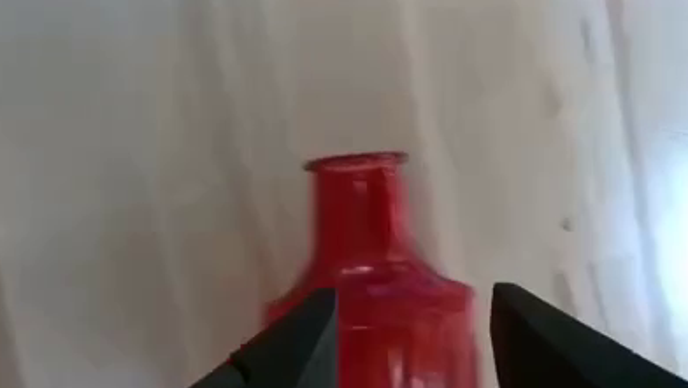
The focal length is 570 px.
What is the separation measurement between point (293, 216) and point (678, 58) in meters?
0.17

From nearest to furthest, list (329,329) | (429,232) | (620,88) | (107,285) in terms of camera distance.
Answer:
1. (329,329)
2. (107,285)
3. (429,232)
4. (620,88)

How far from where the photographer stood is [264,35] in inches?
7.14

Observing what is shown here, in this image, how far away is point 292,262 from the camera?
7.19 inches

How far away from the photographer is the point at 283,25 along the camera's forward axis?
0.601 ft

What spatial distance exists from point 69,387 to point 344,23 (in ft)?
0.46

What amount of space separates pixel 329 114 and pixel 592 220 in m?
0.11

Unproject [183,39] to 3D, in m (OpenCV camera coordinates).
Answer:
(-0.048, -0.047, 0.175)

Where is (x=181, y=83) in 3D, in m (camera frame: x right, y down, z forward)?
(-0.049, -0.033, 0.174)

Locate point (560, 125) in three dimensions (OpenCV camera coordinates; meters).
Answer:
(0.081, -0.026, 0.211)

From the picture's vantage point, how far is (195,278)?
0.17 m

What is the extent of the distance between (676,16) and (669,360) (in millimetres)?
140

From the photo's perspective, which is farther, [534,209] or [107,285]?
[534,209]

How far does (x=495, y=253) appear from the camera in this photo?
20.3 cm

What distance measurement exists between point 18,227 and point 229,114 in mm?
67

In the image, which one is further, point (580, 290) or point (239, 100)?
point (580, 290)

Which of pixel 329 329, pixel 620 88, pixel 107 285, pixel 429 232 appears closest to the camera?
pixel 329 329

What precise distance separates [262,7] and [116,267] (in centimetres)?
9.1

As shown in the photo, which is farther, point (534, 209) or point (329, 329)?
point (534, 209)

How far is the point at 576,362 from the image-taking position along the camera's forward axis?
0.07 metres

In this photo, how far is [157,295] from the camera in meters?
0.17

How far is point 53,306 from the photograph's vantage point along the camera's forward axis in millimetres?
163

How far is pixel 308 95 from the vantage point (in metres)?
0.18
